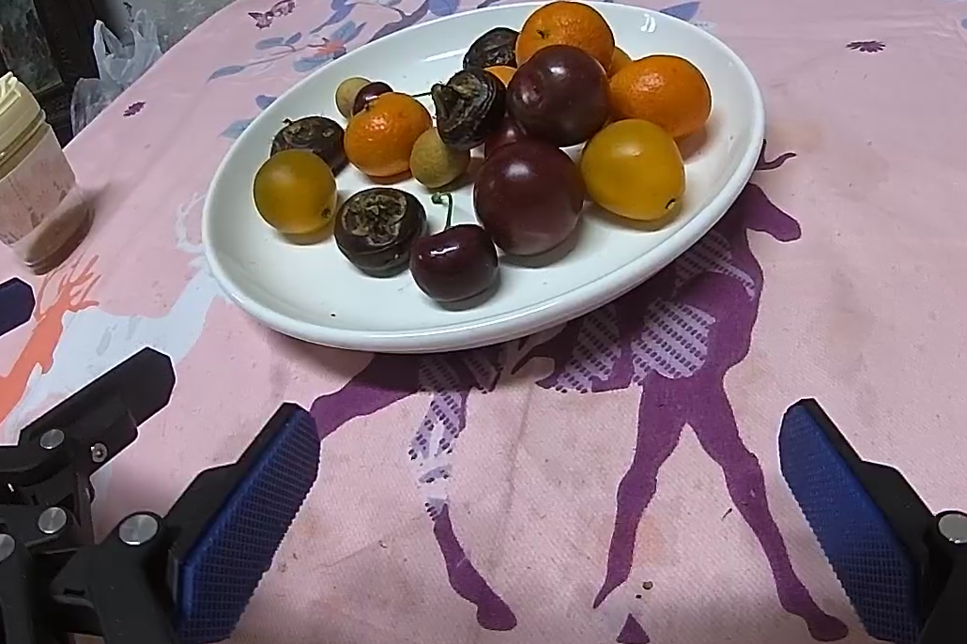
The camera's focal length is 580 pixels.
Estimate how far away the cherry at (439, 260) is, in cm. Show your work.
True size ≈ 2.9 cm
Endpoints: (416, 282), (478, 225)
Apparent size = √((478 - 416)² + (282 - 225)²) = 84 px
Depth = focal length · true size / apparent size = 580 · 2.9 / 84 = 20.0 cm
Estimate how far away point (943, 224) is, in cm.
19.8
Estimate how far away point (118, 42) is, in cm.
112.3
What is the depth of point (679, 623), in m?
0.120
